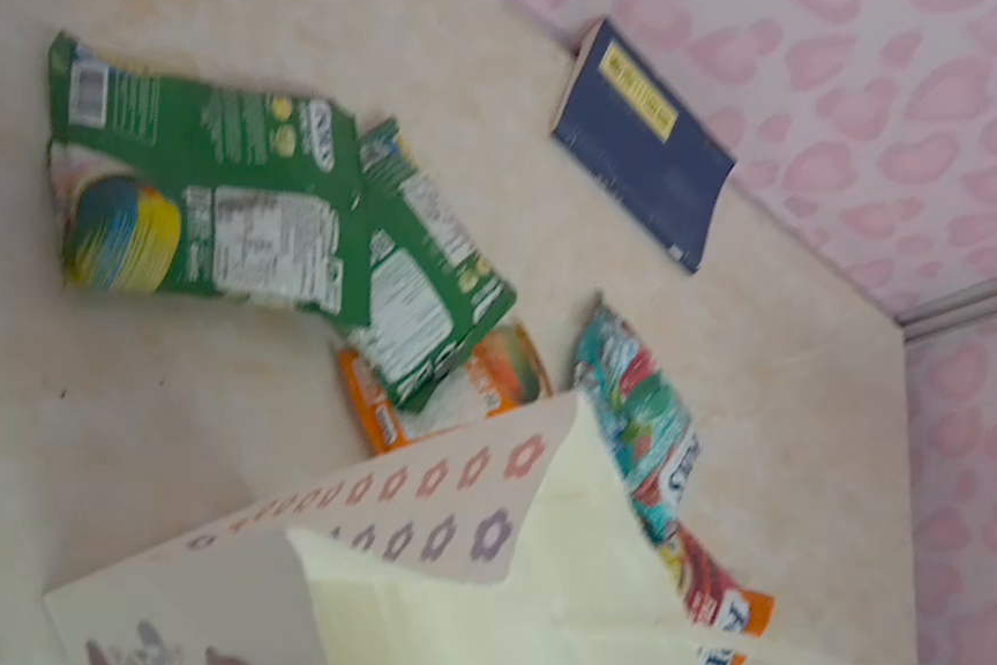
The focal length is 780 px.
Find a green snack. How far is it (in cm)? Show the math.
Position in the image: (204, 184)
Opposite edges: (194, 293), (223, 88)
Apparent size = √((223 - 194)² + (293 - 88)²) = 207 px
True size ≈ 11.9 cm
Distance = focal length · true size / apparent size = 780 · 11.9 / 207 = 44.8 cm
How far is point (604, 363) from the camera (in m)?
0.583
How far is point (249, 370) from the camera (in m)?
0.443
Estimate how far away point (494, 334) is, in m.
0.545
